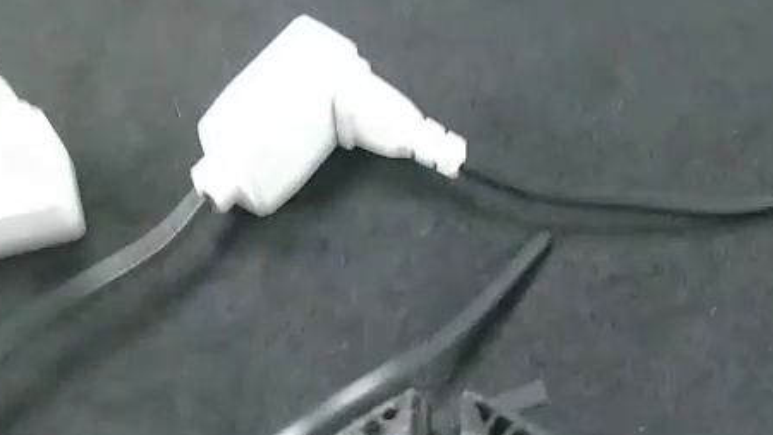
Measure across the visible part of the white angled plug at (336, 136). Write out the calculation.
Actual size ≈ 4.9 cm
Edge pixels: (269, 214), (384, 81)
Size in the image = √((384 - 269)² + (214 - 81)²) = 176 px
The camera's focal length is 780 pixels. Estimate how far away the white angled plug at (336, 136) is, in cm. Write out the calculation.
Distance = focal length · actual size / size in the image = 780 · 4.9 / 176 = 21.7 cm
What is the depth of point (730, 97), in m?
0.247
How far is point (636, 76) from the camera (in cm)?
24.7
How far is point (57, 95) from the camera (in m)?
0.222
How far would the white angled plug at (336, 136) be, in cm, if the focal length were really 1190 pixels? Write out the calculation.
Distance = focal length · actual size / size in the image = 1190 · 4.9 / 176 = 33.1 cm
